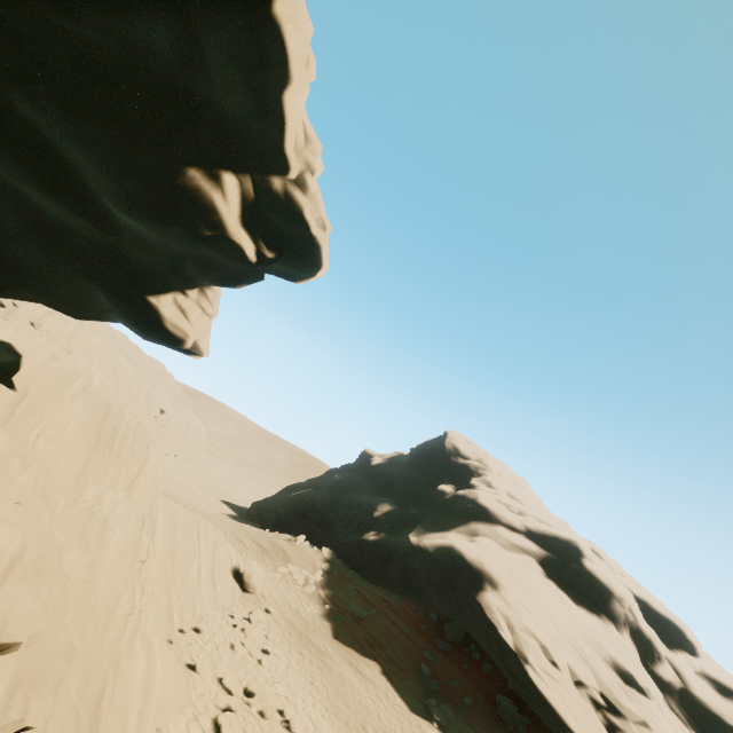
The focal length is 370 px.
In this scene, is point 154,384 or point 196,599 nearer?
point 196,599

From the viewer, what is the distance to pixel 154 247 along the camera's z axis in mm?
8984

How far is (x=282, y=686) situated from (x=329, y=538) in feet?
70.6

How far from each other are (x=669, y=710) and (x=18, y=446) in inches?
1474

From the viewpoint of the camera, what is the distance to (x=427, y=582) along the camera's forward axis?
87.3 ft

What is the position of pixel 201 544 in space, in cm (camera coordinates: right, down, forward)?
(-914, 983, 2023)

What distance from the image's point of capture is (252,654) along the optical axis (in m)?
15.5

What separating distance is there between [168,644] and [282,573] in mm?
13223

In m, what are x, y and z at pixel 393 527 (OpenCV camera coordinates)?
(2.49, 14.87, 33.88)

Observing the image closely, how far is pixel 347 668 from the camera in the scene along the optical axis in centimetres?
1780

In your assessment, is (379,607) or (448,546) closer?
(379,607)

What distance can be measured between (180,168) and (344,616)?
24.2 metres

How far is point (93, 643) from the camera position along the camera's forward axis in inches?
356

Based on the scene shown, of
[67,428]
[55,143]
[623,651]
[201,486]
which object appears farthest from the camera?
[201,486]

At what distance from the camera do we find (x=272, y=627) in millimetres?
18828

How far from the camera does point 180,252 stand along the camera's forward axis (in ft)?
30.0

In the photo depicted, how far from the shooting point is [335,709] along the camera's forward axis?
48.8ft

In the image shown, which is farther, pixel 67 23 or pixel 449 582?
pixel 449 582

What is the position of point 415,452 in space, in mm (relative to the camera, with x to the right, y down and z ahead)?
(6408, 11384, 48250)

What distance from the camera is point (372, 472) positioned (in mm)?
47656

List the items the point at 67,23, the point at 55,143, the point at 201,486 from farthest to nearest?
the point at 201,486 → the point at 55,143 → the point at 67,23

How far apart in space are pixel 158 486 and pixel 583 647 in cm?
2550

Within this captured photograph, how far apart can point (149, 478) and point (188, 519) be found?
4.65 metres
